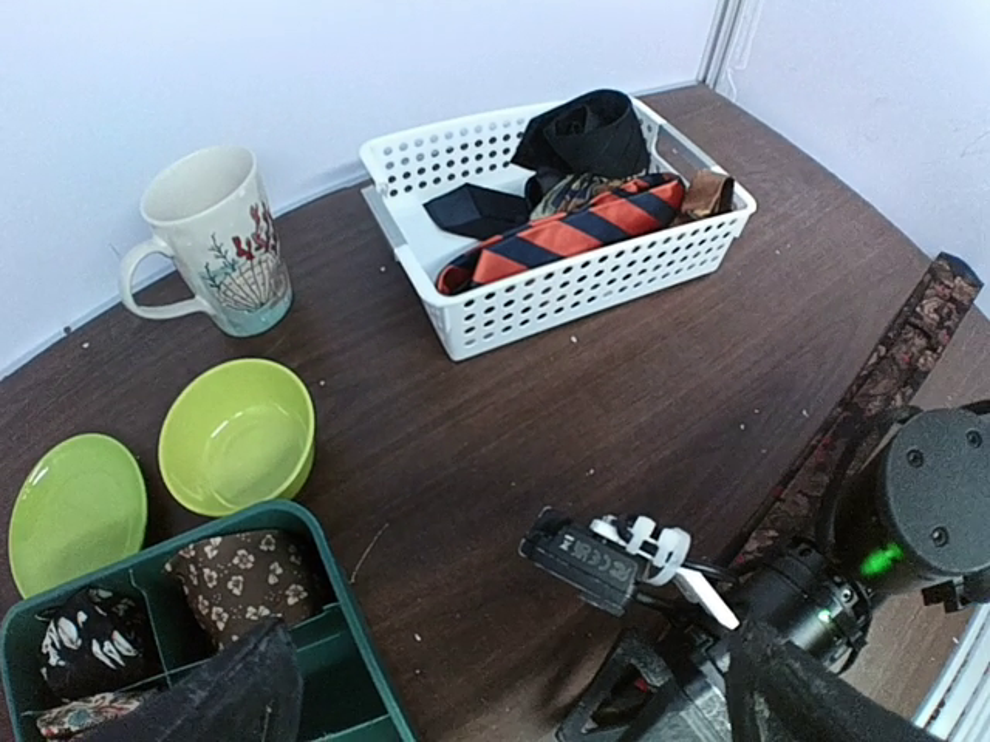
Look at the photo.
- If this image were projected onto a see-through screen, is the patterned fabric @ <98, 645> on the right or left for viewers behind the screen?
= right
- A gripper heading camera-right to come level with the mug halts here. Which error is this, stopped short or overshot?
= overshot
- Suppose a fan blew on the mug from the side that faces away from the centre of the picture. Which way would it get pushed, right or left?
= right
